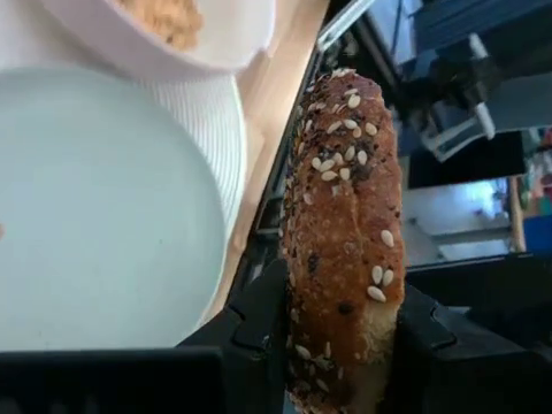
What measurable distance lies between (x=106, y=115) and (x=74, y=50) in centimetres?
5.3

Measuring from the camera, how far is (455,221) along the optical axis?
11.024 feet

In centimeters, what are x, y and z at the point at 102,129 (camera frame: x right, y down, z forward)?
(-12.3, -5.5, 26.9)

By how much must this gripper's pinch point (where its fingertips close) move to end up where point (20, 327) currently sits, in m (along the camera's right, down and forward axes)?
(-0.157, 0.047, 0.101)

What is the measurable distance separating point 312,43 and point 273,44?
107 mm

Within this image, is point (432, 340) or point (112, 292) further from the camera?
point (112, 292)

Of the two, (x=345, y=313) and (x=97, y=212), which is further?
(x=97, y=212)

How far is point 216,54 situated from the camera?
0.301 metres

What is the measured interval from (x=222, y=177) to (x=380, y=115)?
28.6 centimetres

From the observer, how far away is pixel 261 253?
364 millimetres

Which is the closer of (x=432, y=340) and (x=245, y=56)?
(x=432, y=340)

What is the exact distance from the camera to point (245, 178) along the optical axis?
39.1 centimetres

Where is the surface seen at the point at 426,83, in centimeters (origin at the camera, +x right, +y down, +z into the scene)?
(30.0, -24.6, 73.3)

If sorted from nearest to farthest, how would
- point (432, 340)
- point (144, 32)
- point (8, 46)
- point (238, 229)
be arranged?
point (432, 340) < point (144, 32) < point (8, 46) < point (238, 229)

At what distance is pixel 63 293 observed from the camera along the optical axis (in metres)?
0.233

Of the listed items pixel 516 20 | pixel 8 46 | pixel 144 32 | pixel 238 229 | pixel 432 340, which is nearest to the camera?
pixel 432 340

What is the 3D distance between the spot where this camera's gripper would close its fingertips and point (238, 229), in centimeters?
26.5

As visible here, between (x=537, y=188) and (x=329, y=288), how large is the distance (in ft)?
9.805

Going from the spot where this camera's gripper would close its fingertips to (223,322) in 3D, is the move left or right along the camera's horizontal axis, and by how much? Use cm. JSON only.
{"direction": "left", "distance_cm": 2.3}

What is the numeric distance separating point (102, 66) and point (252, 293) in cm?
27.0

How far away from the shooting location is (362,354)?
0.072 m

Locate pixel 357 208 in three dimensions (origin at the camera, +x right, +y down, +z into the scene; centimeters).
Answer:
(1.7, 0.0, 7.6)

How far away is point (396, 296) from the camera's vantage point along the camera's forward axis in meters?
0.072

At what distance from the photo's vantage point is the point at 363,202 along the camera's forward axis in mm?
76

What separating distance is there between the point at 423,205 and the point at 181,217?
119.46 inches

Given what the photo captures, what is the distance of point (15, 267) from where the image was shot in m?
0.216

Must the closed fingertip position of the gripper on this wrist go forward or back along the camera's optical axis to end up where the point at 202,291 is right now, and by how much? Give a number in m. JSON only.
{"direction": "forward", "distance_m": 0.175}
